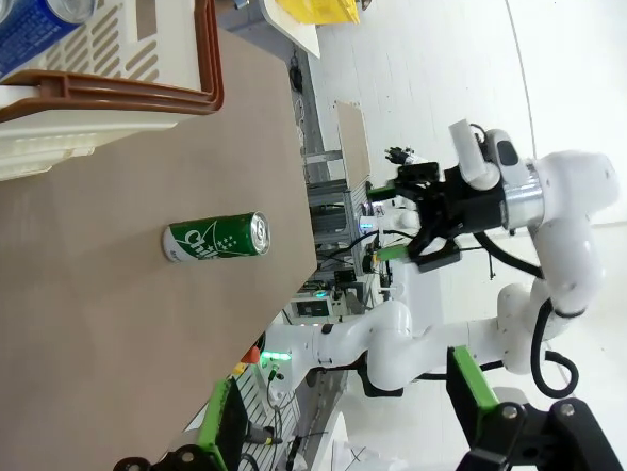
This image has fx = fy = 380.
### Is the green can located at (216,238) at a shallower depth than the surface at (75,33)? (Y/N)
N

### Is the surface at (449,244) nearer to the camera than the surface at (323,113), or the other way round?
The surface at (449,244)

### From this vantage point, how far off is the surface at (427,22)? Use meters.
4.054 meters

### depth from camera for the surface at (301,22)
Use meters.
1.240 meters

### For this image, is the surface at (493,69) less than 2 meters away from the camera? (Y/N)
N

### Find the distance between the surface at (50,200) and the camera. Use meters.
0.303 meters

